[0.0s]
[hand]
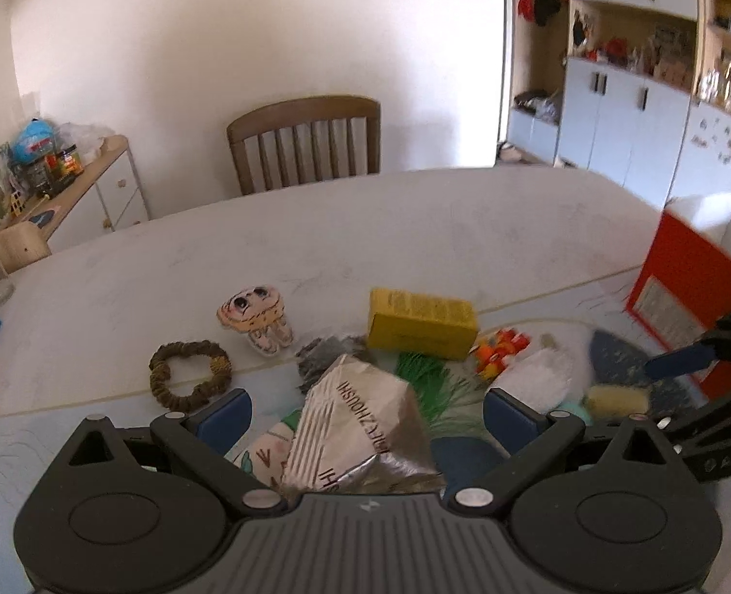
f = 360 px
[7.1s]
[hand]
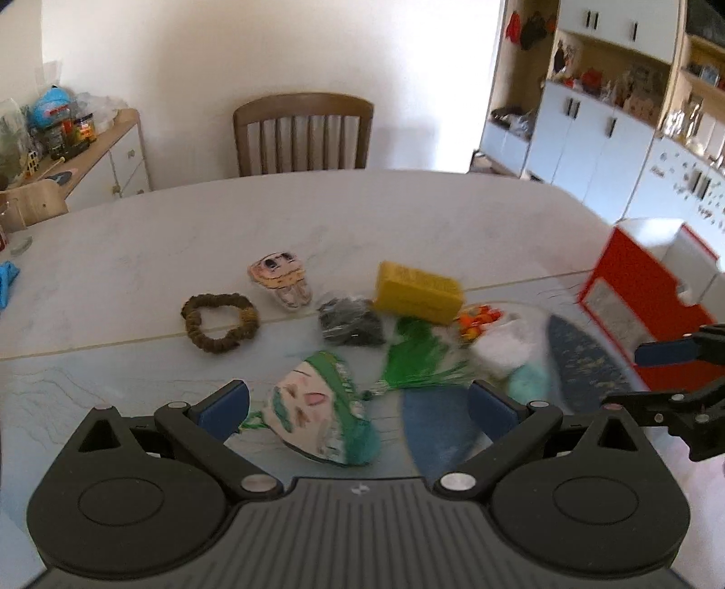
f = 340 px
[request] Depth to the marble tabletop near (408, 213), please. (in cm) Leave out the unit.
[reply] 43.6
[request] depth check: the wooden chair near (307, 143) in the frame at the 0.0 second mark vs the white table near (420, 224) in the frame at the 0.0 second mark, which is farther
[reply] wooden chair
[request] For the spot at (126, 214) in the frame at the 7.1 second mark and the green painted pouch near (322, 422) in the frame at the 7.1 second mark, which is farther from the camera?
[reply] spot at (126, 214) in the frame at the 7.1 second mark
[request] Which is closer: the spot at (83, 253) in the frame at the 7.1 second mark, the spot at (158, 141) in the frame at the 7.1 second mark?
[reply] spot at (83, 253) in the frame at the 7.1 second mark
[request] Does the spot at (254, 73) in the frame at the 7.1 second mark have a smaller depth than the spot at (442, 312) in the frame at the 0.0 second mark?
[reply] no
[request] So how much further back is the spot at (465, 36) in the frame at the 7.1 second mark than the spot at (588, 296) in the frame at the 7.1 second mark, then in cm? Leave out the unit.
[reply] 60.5
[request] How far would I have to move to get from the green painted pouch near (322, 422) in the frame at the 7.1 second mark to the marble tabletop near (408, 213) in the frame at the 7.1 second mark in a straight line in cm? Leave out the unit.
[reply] 32.4
